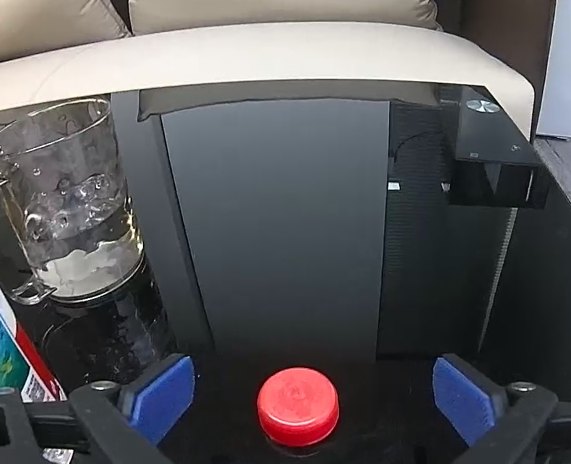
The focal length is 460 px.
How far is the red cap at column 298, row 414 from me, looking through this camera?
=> ~176 mm
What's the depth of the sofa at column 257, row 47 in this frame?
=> ~930 mm
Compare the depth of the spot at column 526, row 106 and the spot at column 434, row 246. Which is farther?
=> the spot at column 526, row 106
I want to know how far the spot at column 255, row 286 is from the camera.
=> ~265 mm
